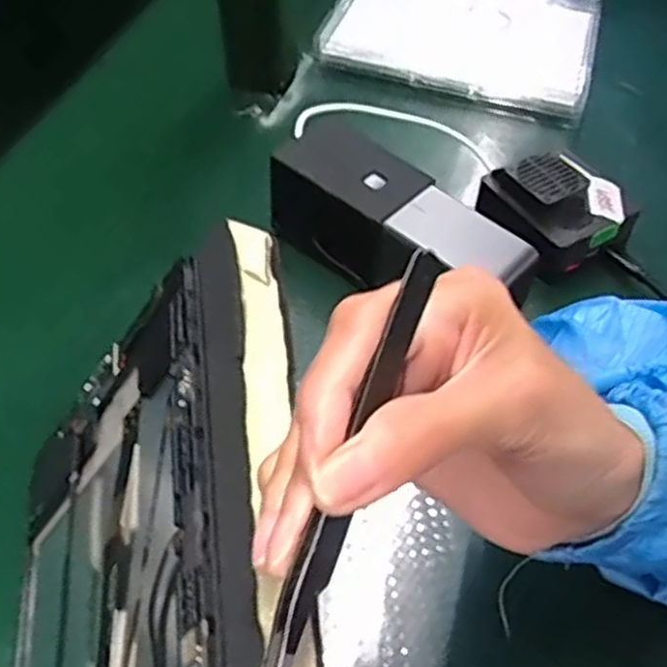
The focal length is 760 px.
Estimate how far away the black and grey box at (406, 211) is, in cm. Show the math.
Endpoints: (277, 148), (519, 303)
True span ≈ 17.0 cm
Span in pixels = √((519 − 277)² + (303 − 148)²) = 287 px
Distance from the camera = focal length × true span ÷ span in pixels = 760 × 17.0 ÷ 287 = 45.0 cm
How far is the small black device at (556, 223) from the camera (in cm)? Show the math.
Endpoints: (527, 156), (623, 252)
True span ≈ 8.6 cm
Span in pixels = √((623 − 527)² + (252 − 156)²) = 136 px
Distance from the camera = focal length × true span ÷ span in pixels = 760 × 8.6 ÷ 136 = 48.1 cm
